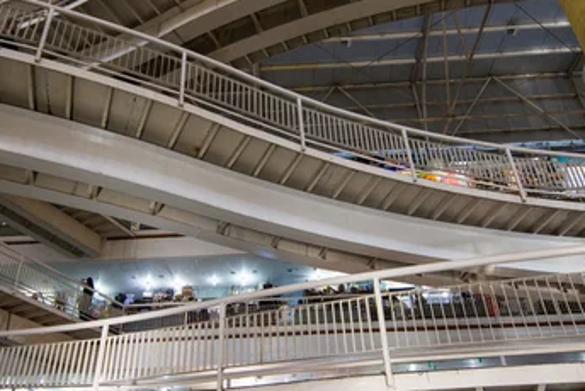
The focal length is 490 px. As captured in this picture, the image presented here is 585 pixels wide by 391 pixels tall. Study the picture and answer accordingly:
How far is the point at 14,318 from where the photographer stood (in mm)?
14931

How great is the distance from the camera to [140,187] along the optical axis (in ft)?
26.7

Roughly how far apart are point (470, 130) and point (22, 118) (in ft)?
67.6

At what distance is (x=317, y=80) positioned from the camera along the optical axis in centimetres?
2271

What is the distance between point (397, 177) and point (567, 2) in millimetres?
7766

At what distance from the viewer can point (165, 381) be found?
234 inches

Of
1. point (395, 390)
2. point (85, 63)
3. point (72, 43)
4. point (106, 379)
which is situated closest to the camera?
point (395, 390)

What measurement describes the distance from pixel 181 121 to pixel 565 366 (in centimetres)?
638

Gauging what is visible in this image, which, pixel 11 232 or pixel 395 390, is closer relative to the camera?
pixel 395 390

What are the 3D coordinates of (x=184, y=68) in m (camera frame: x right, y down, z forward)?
(-1.81, -2.09, 8.33)

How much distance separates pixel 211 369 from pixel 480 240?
271 inches

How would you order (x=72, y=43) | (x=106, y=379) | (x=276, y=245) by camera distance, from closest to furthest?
(x=106, y=379) < (x=276, y=245) < (x=72, y=43)

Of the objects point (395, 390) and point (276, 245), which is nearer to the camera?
point (395, 390)

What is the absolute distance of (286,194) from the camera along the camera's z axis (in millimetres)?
9367

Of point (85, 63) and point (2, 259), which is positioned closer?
point (85, 63)

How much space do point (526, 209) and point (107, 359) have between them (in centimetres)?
841

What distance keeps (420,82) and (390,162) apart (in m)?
14.5

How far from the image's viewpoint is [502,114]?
23.0m

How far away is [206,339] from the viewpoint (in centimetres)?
630

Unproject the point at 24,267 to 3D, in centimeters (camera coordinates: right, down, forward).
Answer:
(-973, 265, 1754)

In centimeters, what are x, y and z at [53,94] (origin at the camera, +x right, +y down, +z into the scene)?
(-378, -158, 783)

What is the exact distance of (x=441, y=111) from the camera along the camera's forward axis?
23.3 m

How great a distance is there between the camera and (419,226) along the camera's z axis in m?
10.2
